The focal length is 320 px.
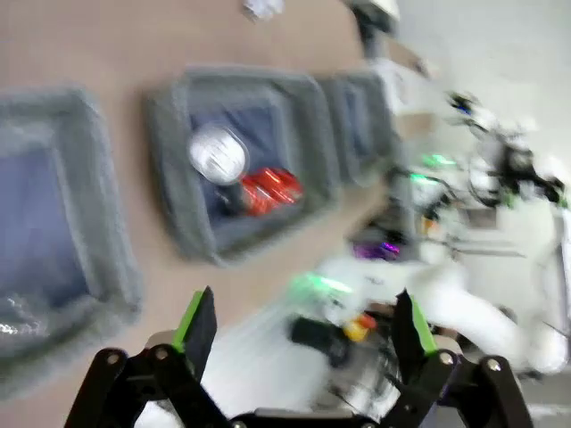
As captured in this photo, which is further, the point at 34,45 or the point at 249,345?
the point at 249,345

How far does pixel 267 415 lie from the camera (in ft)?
0.253

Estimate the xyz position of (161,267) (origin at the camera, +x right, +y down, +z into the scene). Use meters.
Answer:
(-0.157, 0.062, 0.375)

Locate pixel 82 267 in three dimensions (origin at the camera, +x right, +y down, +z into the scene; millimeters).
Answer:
(-215, 51, 287)

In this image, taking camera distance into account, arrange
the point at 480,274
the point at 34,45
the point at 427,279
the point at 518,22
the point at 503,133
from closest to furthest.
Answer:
the point at 34,45
the point at 503,133
the point at 427,279
the point at 518,22
the point at 480,274

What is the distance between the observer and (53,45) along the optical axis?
240mm

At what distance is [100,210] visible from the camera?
0.263 metres

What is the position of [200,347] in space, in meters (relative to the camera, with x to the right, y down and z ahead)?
(-0.033, 0.049, 0.112)

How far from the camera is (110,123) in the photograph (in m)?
0.312

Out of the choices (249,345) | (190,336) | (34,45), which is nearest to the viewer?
(190,336)

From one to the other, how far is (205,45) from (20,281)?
15.25 inches

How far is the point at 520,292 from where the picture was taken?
10.537 ft

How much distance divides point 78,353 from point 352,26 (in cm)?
97.4

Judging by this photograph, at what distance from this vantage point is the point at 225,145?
31.0cm

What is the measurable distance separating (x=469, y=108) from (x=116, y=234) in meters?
1.977

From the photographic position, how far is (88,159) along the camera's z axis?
0.252 metres

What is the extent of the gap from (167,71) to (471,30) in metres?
3.652

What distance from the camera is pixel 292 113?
0.549 metres

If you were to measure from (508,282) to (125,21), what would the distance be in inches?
168.38

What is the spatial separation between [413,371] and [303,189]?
49.6 cm

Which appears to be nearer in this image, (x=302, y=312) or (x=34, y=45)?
(x=34, y=45)

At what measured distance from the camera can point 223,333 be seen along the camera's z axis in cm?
45.7

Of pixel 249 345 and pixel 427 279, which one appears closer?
pixel 249 345
